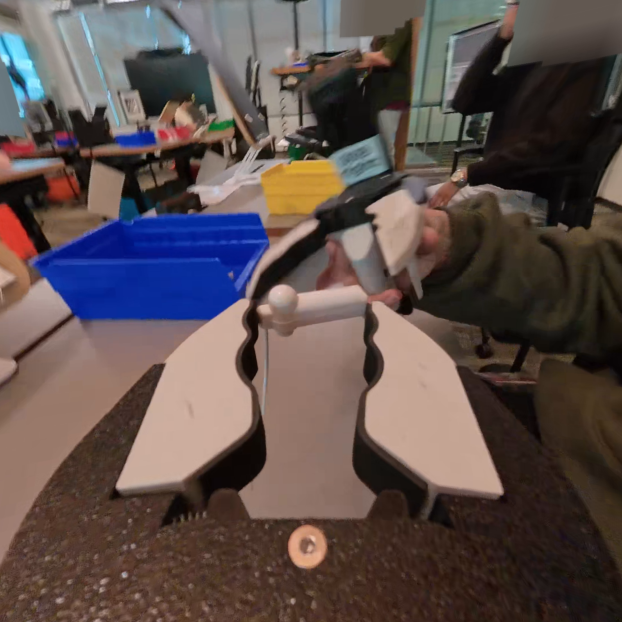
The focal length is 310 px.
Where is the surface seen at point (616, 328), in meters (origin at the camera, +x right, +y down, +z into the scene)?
(0.303, 0.019, 0.313)

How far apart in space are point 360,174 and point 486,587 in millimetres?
276

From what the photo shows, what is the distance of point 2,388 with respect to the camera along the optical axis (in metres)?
0.380

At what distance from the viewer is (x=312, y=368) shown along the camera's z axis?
374mm

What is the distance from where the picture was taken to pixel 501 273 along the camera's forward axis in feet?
0.992

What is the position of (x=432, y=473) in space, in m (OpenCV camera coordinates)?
(0.025, 0.033, 0.062)

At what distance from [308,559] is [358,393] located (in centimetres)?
29.2

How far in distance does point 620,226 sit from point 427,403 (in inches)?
15.36

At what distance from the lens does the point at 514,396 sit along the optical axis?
13.51 inches

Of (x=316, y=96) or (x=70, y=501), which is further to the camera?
(x=316, y=96)

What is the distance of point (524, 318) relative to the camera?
324 millimetres

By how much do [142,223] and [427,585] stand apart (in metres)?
0.696

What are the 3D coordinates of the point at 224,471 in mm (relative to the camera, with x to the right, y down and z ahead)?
(-18, 34, 64)

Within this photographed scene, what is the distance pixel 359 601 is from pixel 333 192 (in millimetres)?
854

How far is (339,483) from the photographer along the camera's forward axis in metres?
0.252

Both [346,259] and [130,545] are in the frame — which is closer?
[130,545]

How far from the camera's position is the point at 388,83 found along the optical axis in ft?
9.425

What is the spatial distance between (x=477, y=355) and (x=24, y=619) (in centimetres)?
156.7

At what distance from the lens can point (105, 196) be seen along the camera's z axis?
309.9 cm

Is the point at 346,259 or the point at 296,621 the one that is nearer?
the point at 296,621

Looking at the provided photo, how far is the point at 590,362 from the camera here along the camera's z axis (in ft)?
1.131
